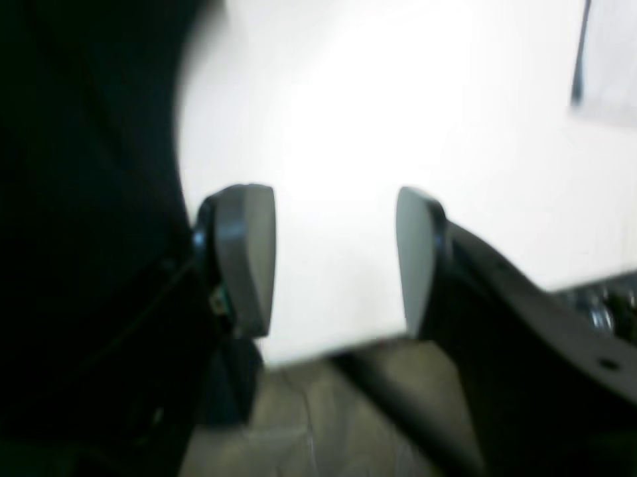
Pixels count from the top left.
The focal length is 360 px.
Operator: Given 30 centimetres, is pixel (x=108, y=207) nearer the camera than that? Write 1 for yes and 0 for no.
Robot: 1
Operator: Please report the distance between the lens and the shirt at (x=42, y=198). A rough figure will do. Write numbers in words.
Robot: Fourteen centimetres
Operator: From where this photo was taken, how far away is pixel (x=172, y=267)? A rough figure will do. Write numbers in words.
Robot: Eight centimetres
Operator: Pixel (x=63, y=187): less than 40 centimetres from camera? Write 1 for yes and 0 for no.
Robot: 1
Operator: Of the two, pixel (x=336, y=205) and pixel (x=33, y=56), which is closest to the camera?
Robot: Pixel (x=33, y=56)
Operator: Which is the closer of the two, pixel (x=423, y=111) or pixel (x=556, y=64)?
Robot: Pixel (x=423, y=111)
Operator: Give me the direct distance from pixel (x=108, y=207) to the shirt at (x=42, y=198). A rough figure will do. Write numbers in words.
Robot: Two centimetres
